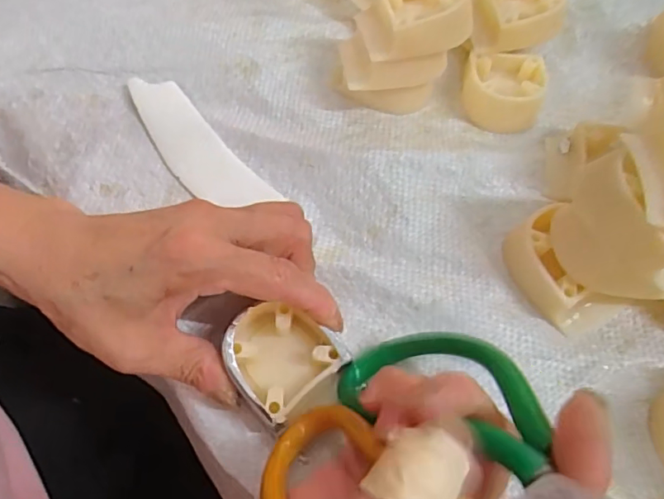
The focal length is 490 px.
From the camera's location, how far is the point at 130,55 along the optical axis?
316 millimetres

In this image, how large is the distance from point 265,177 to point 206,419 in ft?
0.442

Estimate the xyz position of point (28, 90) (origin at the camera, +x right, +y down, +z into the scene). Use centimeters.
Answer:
(-19.1, -10.0, 30.8)

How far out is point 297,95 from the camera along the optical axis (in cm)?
31.1

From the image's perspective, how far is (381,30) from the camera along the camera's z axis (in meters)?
0.279

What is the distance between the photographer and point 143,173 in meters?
0.282

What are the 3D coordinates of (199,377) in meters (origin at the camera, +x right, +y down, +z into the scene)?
(-0.057, 0.055, 0.211)

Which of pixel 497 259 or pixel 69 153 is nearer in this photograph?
pixel 497 259

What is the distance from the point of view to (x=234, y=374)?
0.212 metres

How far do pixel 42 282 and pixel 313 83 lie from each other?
20.0cm

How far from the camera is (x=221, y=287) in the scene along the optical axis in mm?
197

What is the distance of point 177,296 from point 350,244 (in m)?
0.100

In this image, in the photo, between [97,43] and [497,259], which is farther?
[97,43]

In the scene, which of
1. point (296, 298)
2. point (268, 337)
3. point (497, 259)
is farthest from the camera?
point (497, 259)

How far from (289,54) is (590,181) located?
7.95 inches

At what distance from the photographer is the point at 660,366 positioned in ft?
0.760

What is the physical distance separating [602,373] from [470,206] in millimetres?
105

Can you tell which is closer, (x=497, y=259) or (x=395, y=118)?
(x=497, y=259)

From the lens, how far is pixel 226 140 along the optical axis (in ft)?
0.955

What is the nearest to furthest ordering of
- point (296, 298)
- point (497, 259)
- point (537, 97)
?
point (296, 298) < point (497, 259) < point (537, 97)

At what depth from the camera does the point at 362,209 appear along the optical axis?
27.1 cm

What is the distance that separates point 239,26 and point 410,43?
12.6 cm

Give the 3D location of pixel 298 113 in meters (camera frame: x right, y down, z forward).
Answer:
(-0.021, -0.084, 0.304)
